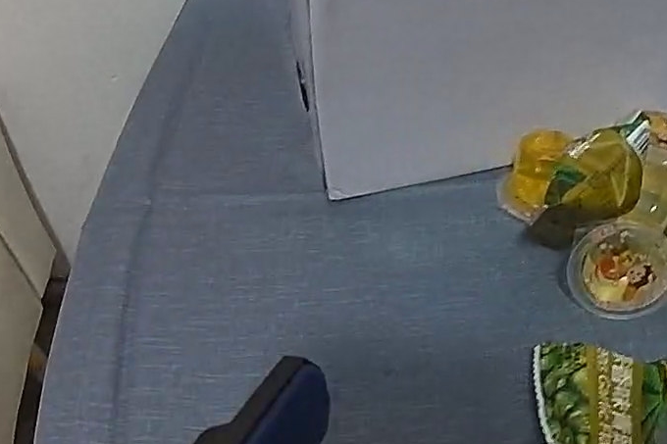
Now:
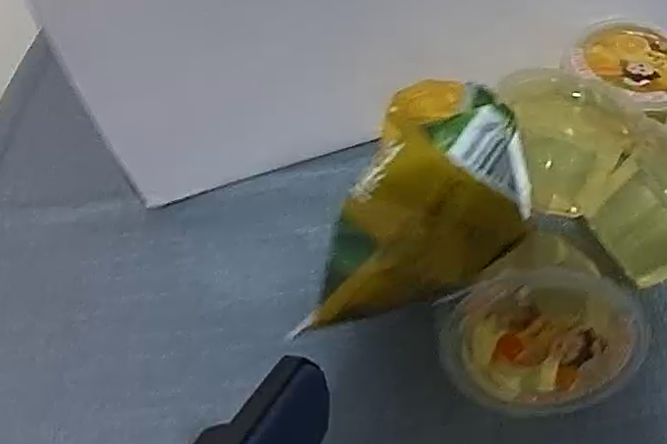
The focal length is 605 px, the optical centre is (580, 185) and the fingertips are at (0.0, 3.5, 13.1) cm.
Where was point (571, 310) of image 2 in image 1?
[643, 251]
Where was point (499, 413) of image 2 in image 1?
[597, 321]
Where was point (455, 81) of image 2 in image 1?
[560, 132]
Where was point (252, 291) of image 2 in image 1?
[423, 260]
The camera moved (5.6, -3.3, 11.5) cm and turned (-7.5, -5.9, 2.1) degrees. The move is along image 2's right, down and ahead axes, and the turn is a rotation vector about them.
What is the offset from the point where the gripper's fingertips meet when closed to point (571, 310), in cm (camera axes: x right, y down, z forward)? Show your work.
Match in image 1: (643, 251)
Lens distortion: small
With the camera's turn undone = (643, 251) rotated by (7.5, 5.9, -2.1) degrees = (707, 168)
Disparity in y = 168 − 310 = -142 px
Pixels from centre = 168 − 185 = -17 px
Depth = (focal length × move down − pixels from centre × move ahead) ÷ disparity = (605 × (-3.3) − (-17) × 11.5) ÷ (-142) = (-1996.5 − (-195.5)) ÷ (-142) = -1801 ÷ (-142) = 12.7 cm
Right of the camera = (x − centre x) × depth ÷ focal length = (571 − 580) × 12.7 ÷ 605 = -0.2 cm
Down from the camera = (y − centre y) × depth ÷ focal length = (310 − 185) × 12.7 ÷ 605 = 2.6 cm
Offset = (right, down, depth) − fingertips = (-0.2, 2.6, 12.7) − (0.0, 3.5, 13.1) = (-0.2, -0.9, -0.4) cm
If I closed now, would that point be between the fingertips? yes
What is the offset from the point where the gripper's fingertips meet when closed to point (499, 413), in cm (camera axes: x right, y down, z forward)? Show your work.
Match in image 1: (597, 321)
Lens distortion: large, but it has little effect on this depth
With the camera's turn undone = (597, 321) rotated by (7.5, 5.9, -2.1) degrees = (662, 239)
Disparity in y = 239 − 413 = -174 px
Pixels from centre = 239 − 185 = 54 px
Depth = (focal length × move down − pixels from centre × move ahead) ÷ disparity = (605 × (-3.3) − 54 × 11.5) ÷ (-174) = (-1996.5 − 621) ÷ (-174) = -2617.5 ÷ (-174) = 15.0 cm
Right of the camera ≈ -2.1 cm
Down from the camera ≈ 6.0 cm
Offset = (right, down, depth) − fingertips = (-2.1, 6.0, 15.0) − (0.0, 3.5, 13.1) = (-2.1, 2.5, 1.9) cm
If I closed now, would that point be between the fingertips? no
